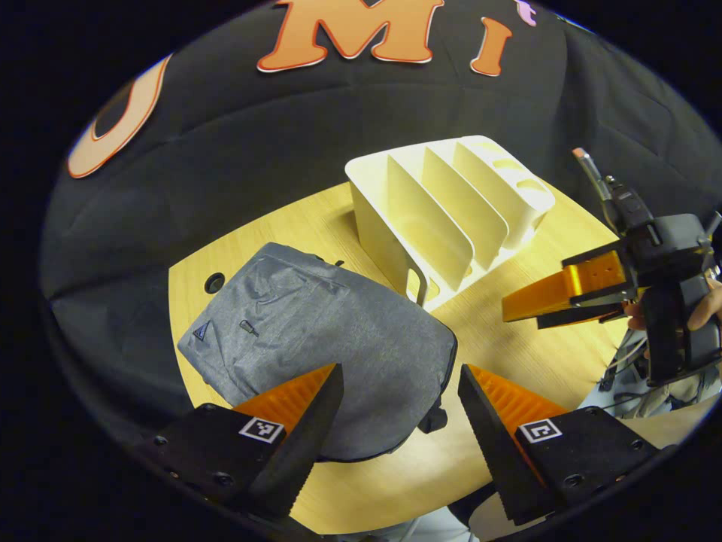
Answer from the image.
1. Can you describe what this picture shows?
A grey backpack and a white divided container sit on a light wooden table in front of a black cloth with large letters on it, with black and orange grippers around them.
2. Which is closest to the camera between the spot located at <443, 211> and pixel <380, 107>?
Looks like the spot located at <443, 211>.
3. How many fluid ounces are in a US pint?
There are 16 US fluid ounces in a US pint.
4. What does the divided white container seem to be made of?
It seems to be made of plastic.
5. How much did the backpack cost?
I can't tell from the photo how much the backpack cost.
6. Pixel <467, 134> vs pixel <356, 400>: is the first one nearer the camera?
no
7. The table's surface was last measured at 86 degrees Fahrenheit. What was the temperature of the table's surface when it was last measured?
It was 86 degrees Fahrenheit.
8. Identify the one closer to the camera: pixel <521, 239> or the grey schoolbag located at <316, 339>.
That's the grey schoolbag located at <316, 339>.
